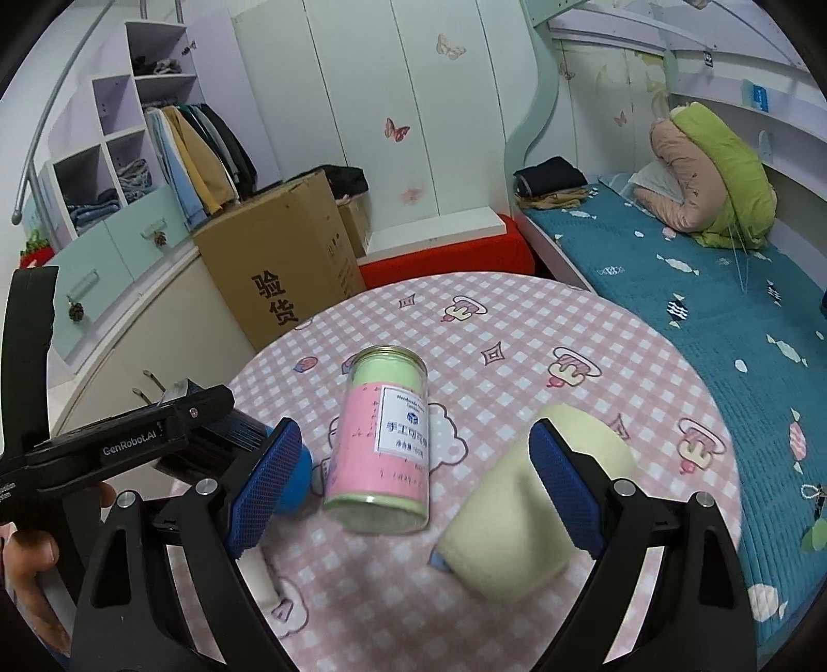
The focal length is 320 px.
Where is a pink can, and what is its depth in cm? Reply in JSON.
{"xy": [377, 482], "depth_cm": 16.6}
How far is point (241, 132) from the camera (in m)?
1.136
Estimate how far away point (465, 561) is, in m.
0.121
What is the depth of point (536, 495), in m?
0.129
